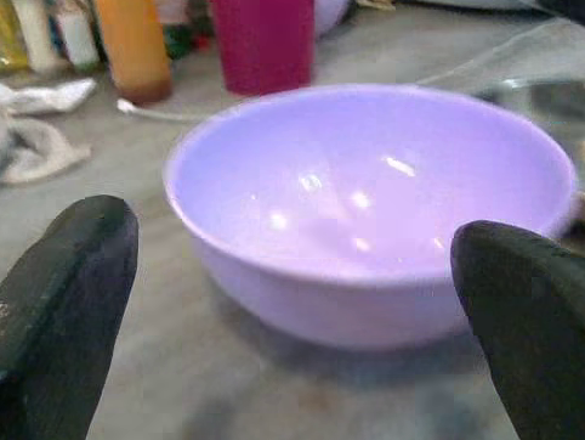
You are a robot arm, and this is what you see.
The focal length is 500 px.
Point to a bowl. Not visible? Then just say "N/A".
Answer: x=369, y=201
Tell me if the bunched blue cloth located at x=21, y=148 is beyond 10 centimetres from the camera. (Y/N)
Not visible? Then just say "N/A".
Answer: N/A
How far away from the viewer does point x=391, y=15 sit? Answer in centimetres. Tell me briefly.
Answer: Somewhere near 59.5 centimetres.
